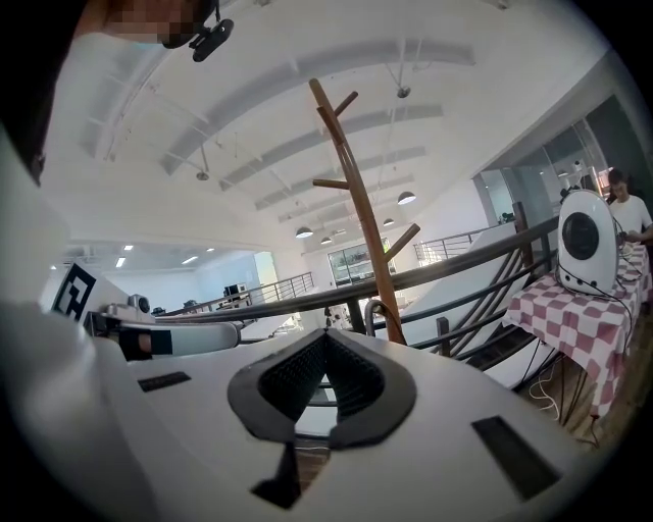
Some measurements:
(1) Distance of the coat rack near 357,194 relative to the point at 260,263? Give it in centimeters. Number only.
Solution: 555
(2) Distance from the point at 456,312 to the point at 400,156? Give it in centimeters. Number only.
Solution: 395
(3) Does the coat rack near 357,194 appear closer to the camera than the point at 419,271 in this picture?
Solution: Yes.
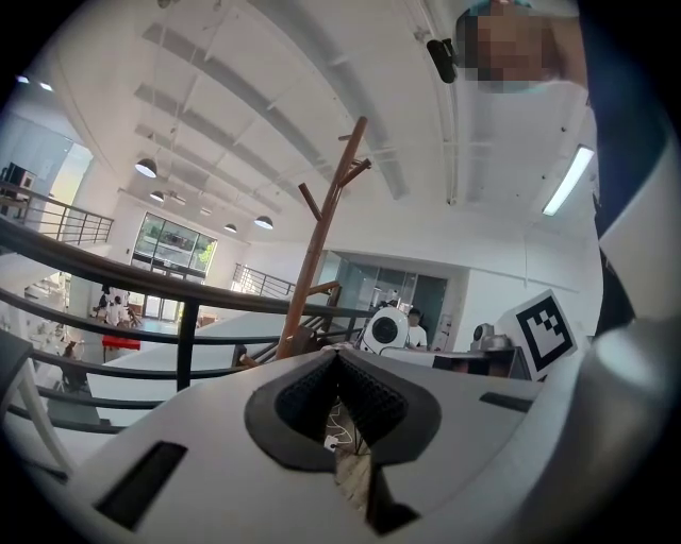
(4) Distance of the coat rack near 318,245 relative to the point at 413,305? Give it in centimeters. Number only.
Solution: 465
(5) Distance from the point at 279,362 to the point at 454,236? Give it in centimeters. Number only.
Solution: 338
(6) Does the coat rack near 318,245 appear closer to the camera than the point at 451,358 in this picture?
Solution: No.
